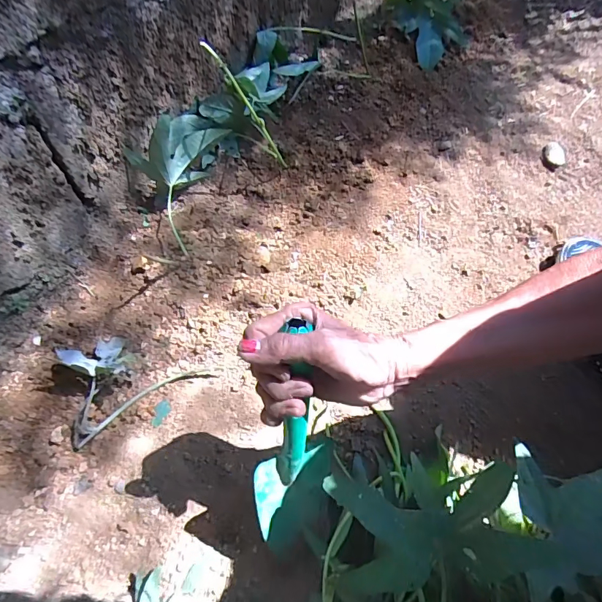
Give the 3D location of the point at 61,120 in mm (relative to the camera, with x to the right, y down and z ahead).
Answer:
(-280, -210, 491)

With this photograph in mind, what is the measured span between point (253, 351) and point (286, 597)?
0.258 meters

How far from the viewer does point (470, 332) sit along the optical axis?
11.22 inches

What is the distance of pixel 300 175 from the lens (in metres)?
0.664

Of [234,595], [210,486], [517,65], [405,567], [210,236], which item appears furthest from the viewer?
[517,65]

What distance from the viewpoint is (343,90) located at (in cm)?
77.1

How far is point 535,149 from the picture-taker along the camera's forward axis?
69.0 centimetres

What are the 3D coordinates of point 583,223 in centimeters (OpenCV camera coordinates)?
(42.0, -11.5, 62.5)

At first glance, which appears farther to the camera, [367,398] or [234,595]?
[234,595]

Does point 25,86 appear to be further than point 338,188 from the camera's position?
No

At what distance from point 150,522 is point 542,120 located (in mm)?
838

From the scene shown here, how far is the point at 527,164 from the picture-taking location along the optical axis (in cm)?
68.2

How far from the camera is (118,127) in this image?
0.559 meters

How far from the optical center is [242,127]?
680 mm

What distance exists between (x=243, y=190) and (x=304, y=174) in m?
0.099

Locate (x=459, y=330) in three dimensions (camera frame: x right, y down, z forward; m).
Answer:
(0.109, 0.020, 0.288)

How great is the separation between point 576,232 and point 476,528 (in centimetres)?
51.6

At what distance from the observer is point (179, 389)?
499 millimetres

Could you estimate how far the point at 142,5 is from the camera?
1.716ft

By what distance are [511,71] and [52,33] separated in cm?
74.4

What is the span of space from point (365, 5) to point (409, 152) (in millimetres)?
341

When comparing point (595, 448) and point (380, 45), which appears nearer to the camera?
point (595, 448)

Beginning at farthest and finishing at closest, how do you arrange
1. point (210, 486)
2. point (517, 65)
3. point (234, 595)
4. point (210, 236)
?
point (517, 65), point (210, 236), point (210, 486), point (234, 595)
